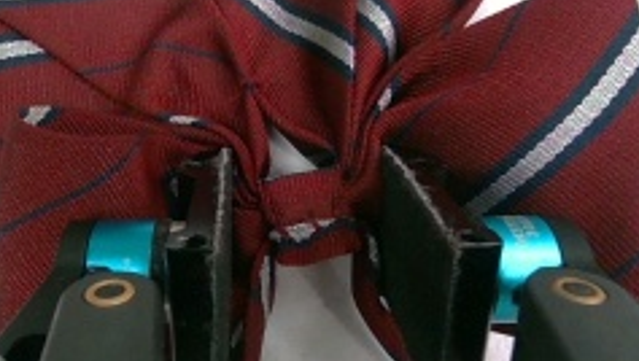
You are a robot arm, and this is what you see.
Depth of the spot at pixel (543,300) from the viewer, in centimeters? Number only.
6.8
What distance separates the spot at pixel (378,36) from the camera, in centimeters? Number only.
9.6
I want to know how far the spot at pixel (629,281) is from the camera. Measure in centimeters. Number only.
8.7
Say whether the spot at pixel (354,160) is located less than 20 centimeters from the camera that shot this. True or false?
True
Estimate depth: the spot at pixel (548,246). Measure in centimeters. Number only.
7.8
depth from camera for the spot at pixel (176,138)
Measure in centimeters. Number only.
9.2
